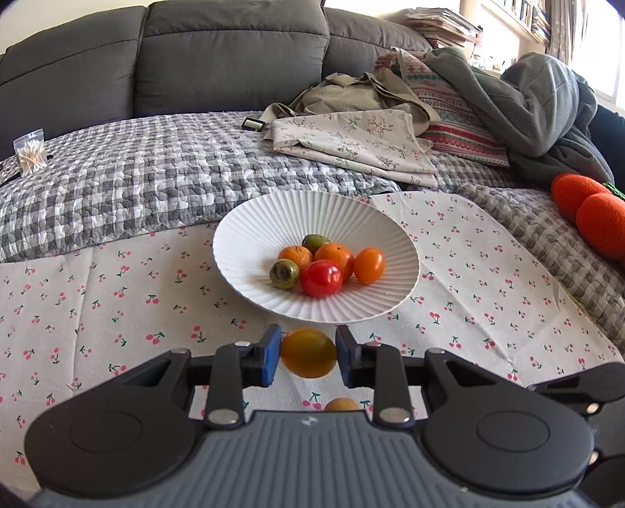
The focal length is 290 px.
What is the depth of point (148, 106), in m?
0.65
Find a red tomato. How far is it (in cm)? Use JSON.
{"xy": [321, 278], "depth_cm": 25.3}
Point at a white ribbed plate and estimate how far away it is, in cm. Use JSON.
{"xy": [249, 235], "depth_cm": 31.5}
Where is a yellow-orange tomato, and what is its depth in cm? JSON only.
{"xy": [309, 361], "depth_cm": 13.5}
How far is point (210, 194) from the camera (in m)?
0.36
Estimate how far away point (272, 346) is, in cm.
11.6
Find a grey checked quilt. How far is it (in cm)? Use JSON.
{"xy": [137, 176], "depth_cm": 33.7}
